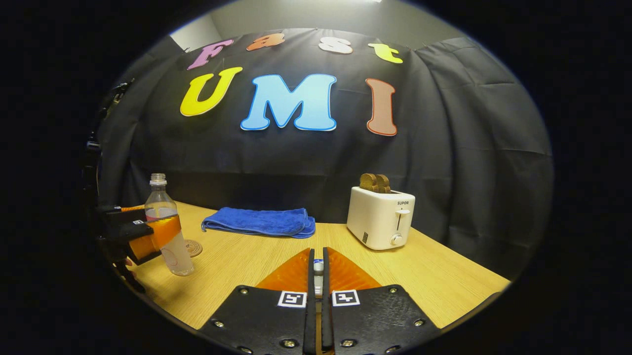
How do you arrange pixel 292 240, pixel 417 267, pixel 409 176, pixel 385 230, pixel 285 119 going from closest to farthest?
pixel 417 267, pixel 385 230, pixel 292 240, pixel 285 119, pixel 409 176

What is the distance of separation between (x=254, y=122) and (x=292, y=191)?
328 mm

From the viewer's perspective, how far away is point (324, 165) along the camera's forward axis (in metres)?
0.555

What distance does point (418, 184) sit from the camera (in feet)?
1.934

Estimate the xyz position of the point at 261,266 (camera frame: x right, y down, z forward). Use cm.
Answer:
(-10.9, 19.4, 25.9)

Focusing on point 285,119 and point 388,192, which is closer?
point 388,192

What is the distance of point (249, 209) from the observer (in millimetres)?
565

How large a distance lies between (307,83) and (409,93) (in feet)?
1.671

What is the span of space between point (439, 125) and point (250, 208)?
95.0 centimetres

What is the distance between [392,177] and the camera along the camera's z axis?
1.933 feet

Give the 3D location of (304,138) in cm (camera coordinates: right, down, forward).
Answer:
(-4.2, -17.6, 53.9)

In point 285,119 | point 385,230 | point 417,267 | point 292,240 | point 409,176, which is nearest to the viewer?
point 417,267

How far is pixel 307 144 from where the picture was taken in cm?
54.3

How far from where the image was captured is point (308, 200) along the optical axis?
0.569m

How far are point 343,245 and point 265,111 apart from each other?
581 mm

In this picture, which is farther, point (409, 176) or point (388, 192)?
point (409, 176)

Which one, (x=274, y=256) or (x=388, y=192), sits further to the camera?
(x=388, y=192)

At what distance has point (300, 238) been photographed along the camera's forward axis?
0.423m

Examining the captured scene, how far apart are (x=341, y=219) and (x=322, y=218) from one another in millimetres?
75

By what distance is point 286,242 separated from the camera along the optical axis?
1.280ft

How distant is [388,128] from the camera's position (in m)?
0.573

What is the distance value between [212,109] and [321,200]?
629mm

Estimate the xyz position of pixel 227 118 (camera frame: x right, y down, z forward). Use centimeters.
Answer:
(-35.2, -28.5, 50.4)
